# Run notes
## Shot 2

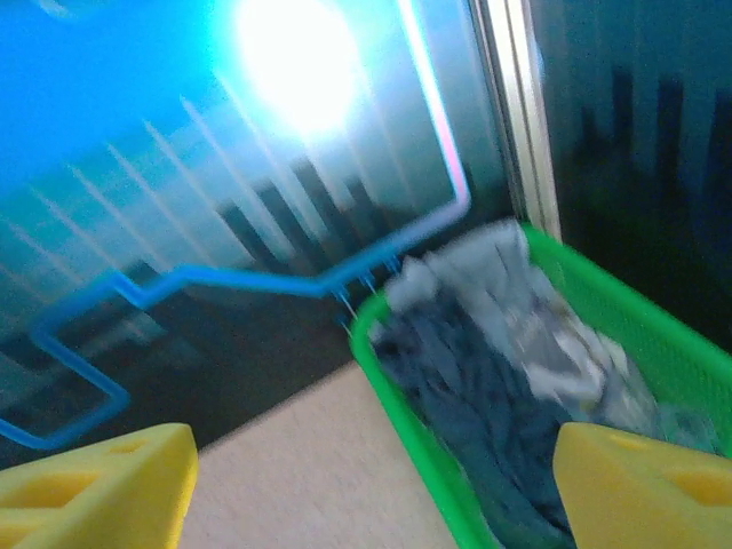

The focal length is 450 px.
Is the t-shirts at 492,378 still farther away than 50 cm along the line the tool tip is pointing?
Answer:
No.
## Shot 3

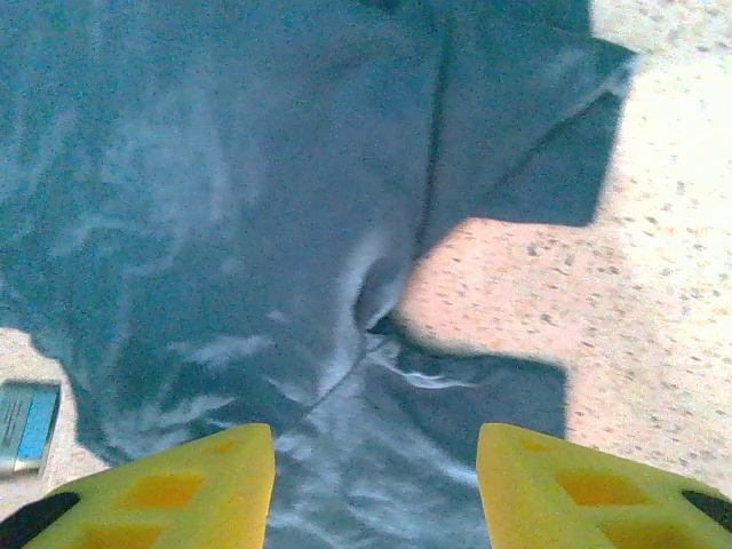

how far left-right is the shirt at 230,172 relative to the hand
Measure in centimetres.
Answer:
Maybe 8.3 cm to the left.
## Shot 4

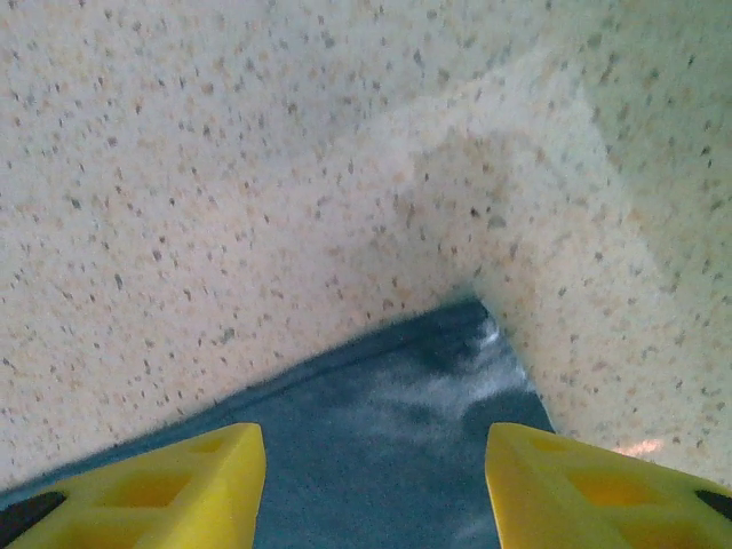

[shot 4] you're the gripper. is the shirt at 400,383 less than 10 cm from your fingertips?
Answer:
Yes.
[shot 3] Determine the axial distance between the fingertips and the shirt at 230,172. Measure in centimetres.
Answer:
That'd be 19.5 cm.
